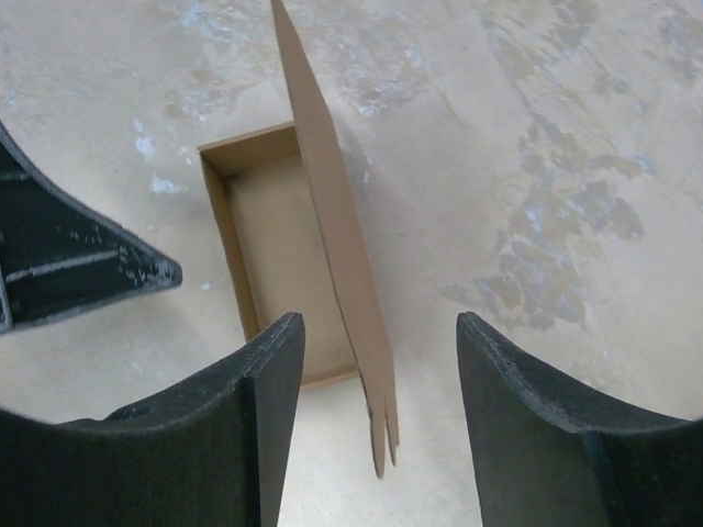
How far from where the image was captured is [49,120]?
0.398m

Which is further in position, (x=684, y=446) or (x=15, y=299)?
(x=15, y=299)

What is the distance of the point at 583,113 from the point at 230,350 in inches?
13.49

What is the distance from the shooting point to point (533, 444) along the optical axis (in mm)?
71

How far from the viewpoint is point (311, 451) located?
360mm

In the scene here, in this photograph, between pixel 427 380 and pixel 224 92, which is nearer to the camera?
pixel 427 380

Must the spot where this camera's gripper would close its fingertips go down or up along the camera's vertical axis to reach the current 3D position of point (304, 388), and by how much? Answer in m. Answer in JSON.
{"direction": "down", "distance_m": 0.077}

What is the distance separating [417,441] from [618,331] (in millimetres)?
180

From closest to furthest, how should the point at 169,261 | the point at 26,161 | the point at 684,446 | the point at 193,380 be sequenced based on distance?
1. the point at 684,446
2. the point at 193,380
3. the point at 26,161
4. the point at 169,261

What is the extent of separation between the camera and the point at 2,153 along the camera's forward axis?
19.5cm

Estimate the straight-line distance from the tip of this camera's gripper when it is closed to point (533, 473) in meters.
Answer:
0.082

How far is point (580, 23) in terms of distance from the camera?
0.392 metres

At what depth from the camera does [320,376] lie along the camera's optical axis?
0.365 meters

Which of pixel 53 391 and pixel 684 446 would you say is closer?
pixel 684 446

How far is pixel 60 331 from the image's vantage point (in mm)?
378

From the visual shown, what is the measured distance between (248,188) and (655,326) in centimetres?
34.0

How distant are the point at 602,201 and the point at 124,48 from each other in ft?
1.340

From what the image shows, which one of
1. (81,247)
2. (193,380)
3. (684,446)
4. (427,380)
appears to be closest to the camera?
(684,446)

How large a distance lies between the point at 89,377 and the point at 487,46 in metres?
0.411

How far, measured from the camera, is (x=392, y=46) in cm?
39.5

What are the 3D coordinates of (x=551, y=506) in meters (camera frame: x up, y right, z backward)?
(-0.034, 0.028, -0.065)

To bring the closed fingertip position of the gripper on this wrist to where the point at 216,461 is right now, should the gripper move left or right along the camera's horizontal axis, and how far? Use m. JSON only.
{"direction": "left", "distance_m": 0.029}

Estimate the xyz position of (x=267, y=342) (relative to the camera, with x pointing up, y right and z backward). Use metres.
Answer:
(-0.019, -0.020, -0.116)

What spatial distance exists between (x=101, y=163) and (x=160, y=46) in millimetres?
107

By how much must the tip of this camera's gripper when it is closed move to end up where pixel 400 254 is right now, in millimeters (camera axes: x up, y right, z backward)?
(25, 30, -225)

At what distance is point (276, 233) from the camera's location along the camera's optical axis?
38.0 centimetres

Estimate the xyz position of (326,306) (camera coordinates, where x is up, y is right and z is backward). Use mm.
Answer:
(-34, -19, -371)
